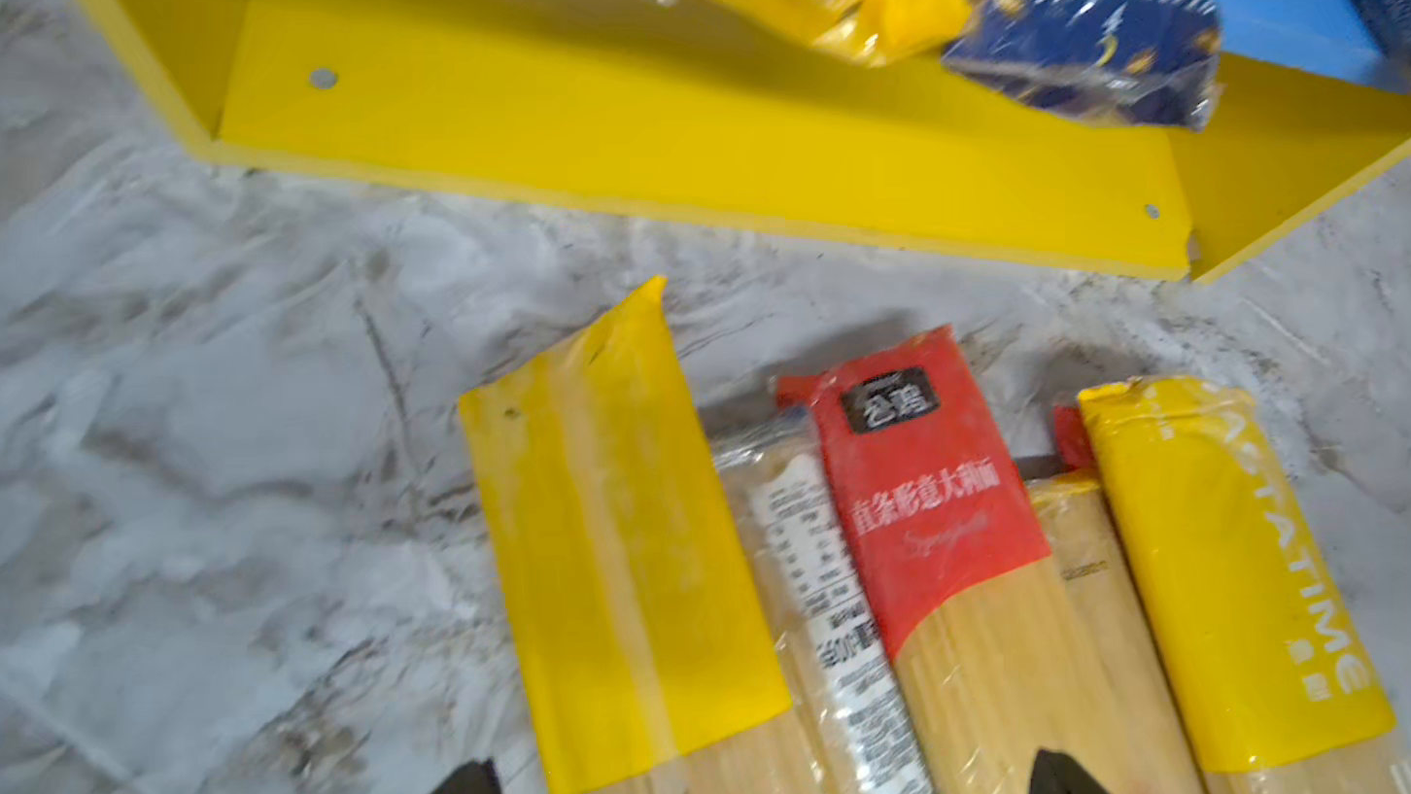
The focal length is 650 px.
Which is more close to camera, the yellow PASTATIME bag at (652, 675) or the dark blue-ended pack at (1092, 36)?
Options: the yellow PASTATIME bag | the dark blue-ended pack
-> the dark blue-ended pack
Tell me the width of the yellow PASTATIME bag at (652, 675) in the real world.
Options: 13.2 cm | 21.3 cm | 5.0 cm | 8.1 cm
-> 8.1 cm
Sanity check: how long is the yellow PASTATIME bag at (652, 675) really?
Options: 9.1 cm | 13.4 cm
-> 13.4 cm
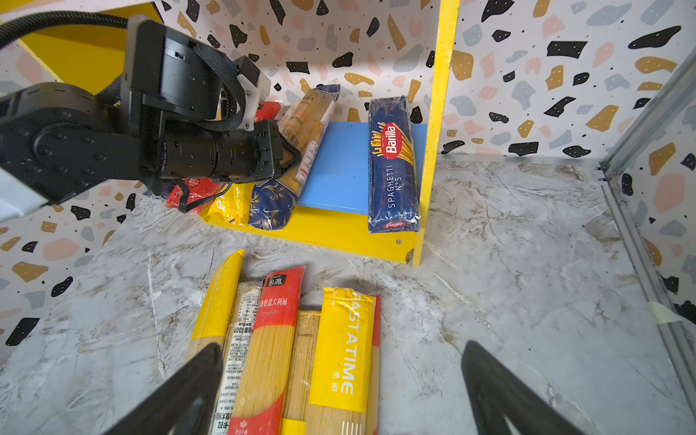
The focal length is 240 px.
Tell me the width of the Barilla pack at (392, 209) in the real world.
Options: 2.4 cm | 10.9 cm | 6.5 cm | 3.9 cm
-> 6.5 cm
